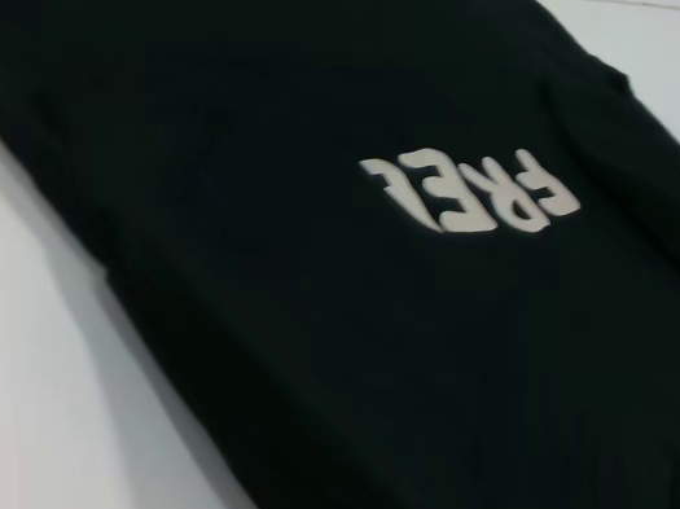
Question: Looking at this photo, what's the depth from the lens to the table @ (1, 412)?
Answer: 22.7 centimetres.

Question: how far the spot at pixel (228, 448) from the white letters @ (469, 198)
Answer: 19.9 centimetres.

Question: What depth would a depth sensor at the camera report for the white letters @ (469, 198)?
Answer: 39.8 centimetres.

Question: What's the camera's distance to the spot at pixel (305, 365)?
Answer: 25.7 centimetres.

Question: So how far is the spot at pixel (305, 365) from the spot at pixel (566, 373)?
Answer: 13.4 centimetres.

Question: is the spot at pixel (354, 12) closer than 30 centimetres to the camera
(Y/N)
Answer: N.

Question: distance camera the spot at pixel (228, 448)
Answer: 25.1 centimetres.

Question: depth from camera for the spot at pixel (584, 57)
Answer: 60.4 centimetres.

